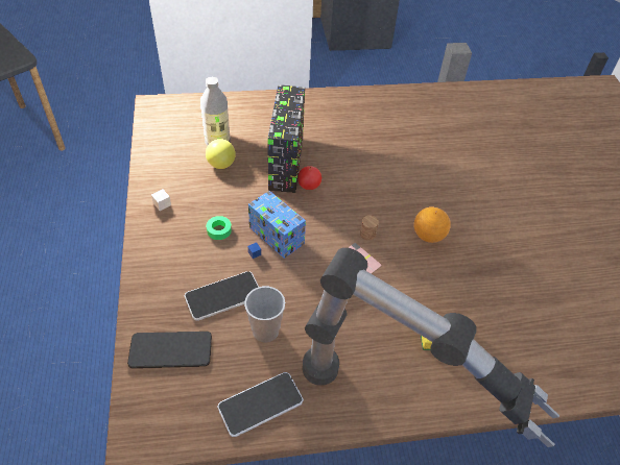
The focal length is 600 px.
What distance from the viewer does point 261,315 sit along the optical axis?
1.23 metres

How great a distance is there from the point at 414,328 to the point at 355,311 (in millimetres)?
379

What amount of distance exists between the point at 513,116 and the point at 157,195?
102.4cm

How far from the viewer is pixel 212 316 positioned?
1251 millimetres

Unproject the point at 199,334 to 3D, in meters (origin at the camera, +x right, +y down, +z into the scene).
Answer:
(-0.222, 0.205, 1.213)

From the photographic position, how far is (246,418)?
1.10 m

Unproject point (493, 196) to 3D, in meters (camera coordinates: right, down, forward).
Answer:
(0.464, -0.091, 1.508)

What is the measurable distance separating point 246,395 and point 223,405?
0.04 m

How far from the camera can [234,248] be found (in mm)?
1367

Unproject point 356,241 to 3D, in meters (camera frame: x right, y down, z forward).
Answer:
(0.108, 0.021, 1.395)

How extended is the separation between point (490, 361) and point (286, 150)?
693 millimetres

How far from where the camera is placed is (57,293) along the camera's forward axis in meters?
2.21

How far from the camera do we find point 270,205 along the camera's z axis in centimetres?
134.2

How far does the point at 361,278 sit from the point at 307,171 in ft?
1.99

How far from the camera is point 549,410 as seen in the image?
0.96m

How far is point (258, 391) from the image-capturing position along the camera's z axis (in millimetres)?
1140

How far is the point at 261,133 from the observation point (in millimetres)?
1621
